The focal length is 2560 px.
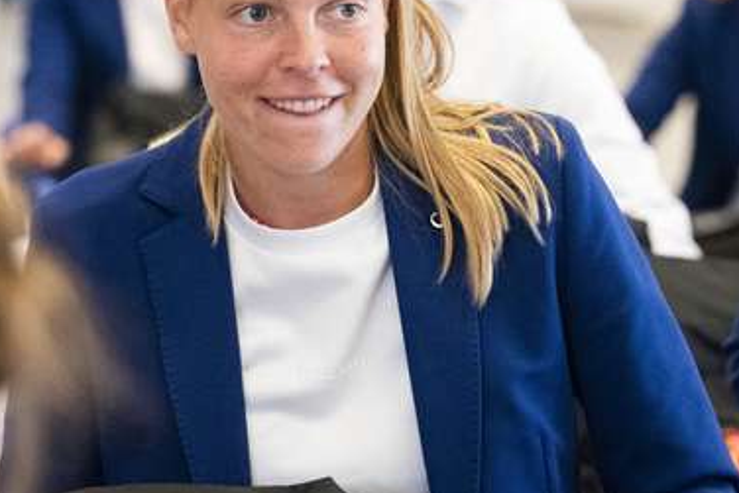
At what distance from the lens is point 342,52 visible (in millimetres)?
2685

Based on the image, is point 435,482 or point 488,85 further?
point 488,85

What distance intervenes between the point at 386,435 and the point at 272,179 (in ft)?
1.00

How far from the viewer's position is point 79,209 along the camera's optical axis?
9.29 feet

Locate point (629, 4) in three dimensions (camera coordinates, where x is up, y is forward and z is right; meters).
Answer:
(1.63, 17.19, 1.75)

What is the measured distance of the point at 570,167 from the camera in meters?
2.78

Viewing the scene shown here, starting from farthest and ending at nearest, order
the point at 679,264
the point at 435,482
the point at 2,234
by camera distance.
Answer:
1. the point at 679,264
2. the point at 435,482
3. the point at 2,234

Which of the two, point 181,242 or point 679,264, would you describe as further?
point 679,264

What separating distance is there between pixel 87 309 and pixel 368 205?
331 mm

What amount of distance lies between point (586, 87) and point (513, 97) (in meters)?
0.14

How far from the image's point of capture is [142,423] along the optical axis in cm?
276

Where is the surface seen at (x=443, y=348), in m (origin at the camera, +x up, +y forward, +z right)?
(-0.11, 2.72, 0.08)

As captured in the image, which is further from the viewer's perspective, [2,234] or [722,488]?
[722,488]

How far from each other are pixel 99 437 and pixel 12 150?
3110 mm

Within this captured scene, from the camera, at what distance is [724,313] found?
3984mm

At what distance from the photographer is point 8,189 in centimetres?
154

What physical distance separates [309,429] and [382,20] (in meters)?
0.44

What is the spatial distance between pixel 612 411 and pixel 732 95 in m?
3.57

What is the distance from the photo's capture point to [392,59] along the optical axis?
282 centimetres

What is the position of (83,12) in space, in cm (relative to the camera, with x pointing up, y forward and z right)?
(58, 635, -70)

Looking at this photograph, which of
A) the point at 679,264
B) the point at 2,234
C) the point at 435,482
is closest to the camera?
the point at 2,234

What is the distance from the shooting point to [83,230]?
9.24ft

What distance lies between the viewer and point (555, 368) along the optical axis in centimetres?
277
